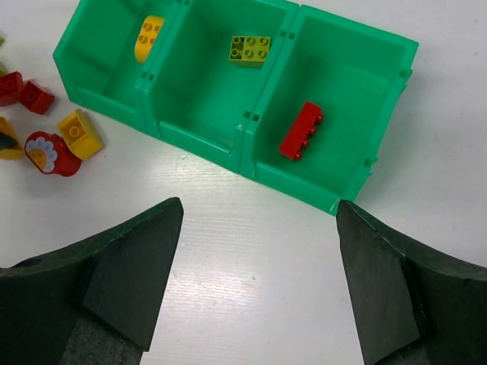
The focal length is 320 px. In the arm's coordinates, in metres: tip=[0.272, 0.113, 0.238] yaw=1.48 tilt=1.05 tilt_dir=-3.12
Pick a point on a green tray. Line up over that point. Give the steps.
Green tray: pixel (247, 119)
Where the gripper would land: (304, 214)
Offset right in the image ~ -0.045 m
Offset up in the image ~ 0.088 m
Image right, in the arm's axes = (cos(yaw), sin(yaw)) = (cos(1.48), sin(1.48)) = (0.091, 0.996)
Image up, in the arm's axes = (-sin(yaw), cos(yaw)) = (-0.996, 0.091)
Move = offset right * image right + offset up * image up = -0.045 * (0.091, 0.996) + 0.088 * (-0.996, 0.091) = (-0.092, -0.037) m
Target = tip + move = (0.272, 0.113) + (-0.092, -0.037) = (0.180, 0.076) m
Distance to move = sqrt((-0.092)**2 + (-0.037)**2) = 0.099 m
Lined up before moving (within 0.02 m)? 0.099 >= 0.02, so no
